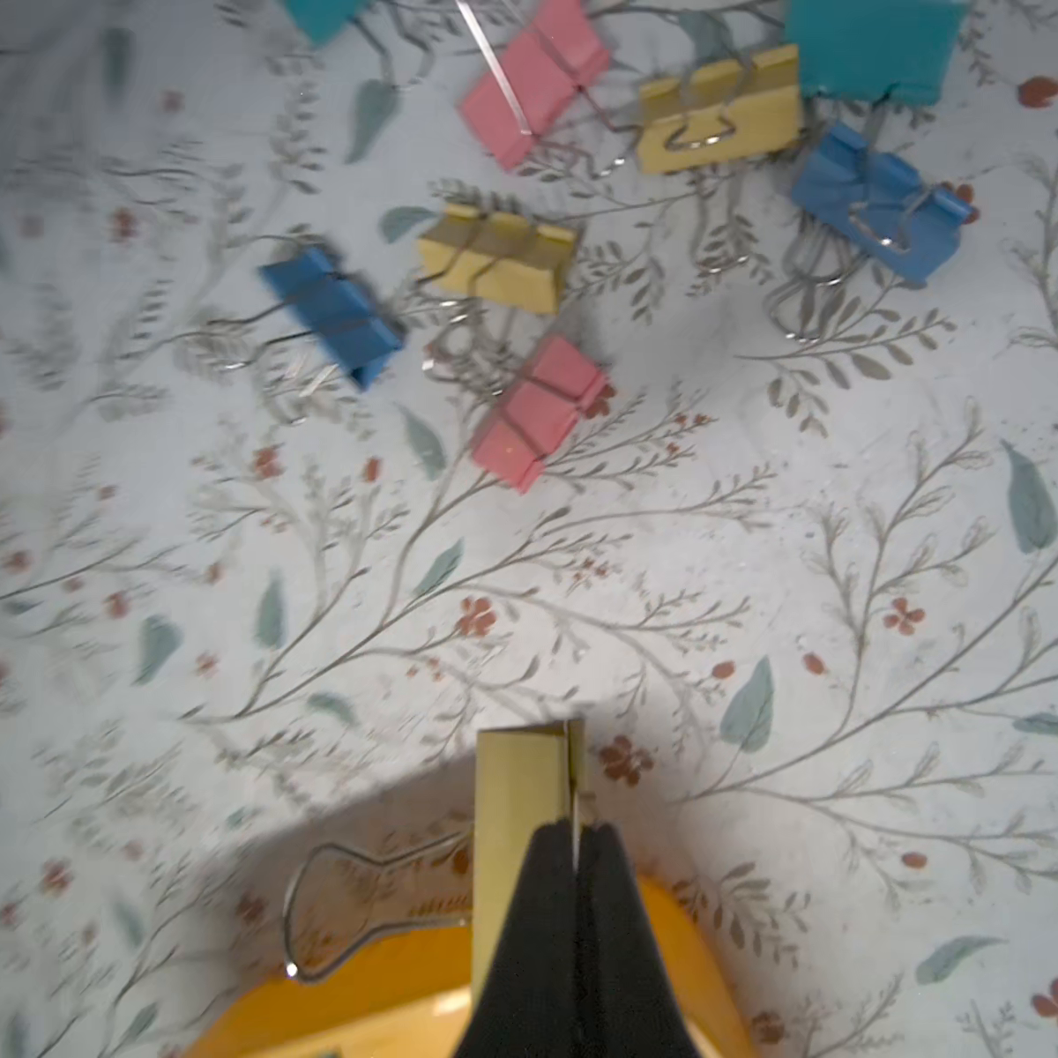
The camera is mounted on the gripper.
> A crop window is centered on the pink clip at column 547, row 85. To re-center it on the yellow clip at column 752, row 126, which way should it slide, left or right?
right
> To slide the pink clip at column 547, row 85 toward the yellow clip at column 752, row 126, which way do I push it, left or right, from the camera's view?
right
